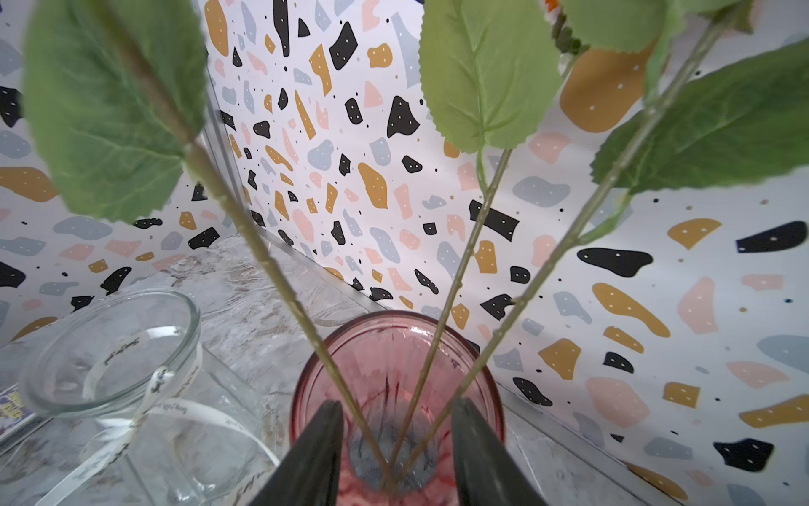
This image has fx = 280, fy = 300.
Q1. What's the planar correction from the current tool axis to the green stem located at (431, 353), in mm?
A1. 17mm right; 32mm down.

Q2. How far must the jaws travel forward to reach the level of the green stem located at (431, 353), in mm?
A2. 56mm.

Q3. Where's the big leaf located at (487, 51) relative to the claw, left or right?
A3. Right.

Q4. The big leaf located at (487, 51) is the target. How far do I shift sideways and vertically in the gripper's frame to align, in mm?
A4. 41mm right; 107mm up.

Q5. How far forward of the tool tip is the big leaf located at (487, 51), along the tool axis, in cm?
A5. 9.7cm.

